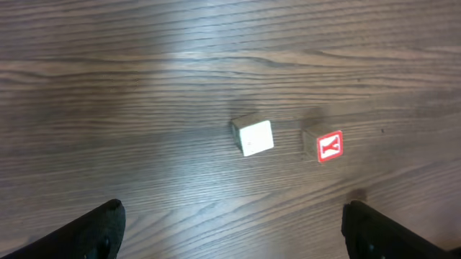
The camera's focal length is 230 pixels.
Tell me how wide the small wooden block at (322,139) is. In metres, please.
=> 0.041 metres
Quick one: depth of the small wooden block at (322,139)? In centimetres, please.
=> 24.0 centimetres
